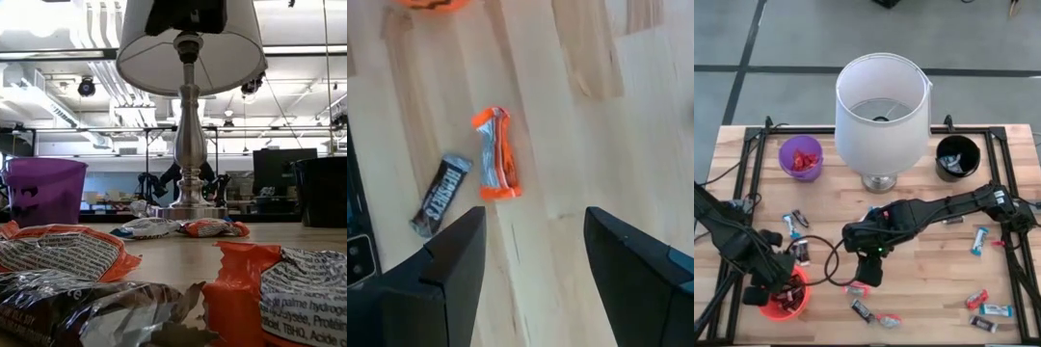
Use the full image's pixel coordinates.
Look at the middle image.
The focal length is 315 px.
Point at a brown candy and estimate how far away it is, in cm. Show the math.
Location: (441, 196)
Edge pixels: (421, 235), (460, 156)
Size in pixels = √((460 - 421)² + (235 - 156)²) = 88 px
Actual size ≈ 8.5 cm
Depth = focal length × actual size / size in pixels = 315 × 8.5 / 88 = 30.4 cm
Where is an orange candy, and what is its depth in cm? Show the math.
Location: (497, 167)
Edge pixels: (490, 107), (501, 198)
Size in pixels = √((501 - 490)² + (198 - 107)²) = 92 px
Actual size ≈ 8.1 cm
Depth = focal length × actual size / size in pixels = 315 × 8.1 / 92 = 27.7 cm
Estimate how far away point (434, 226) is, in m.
0.300
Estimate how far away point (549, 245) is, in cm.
28.6
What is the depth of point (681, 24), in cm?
24.8
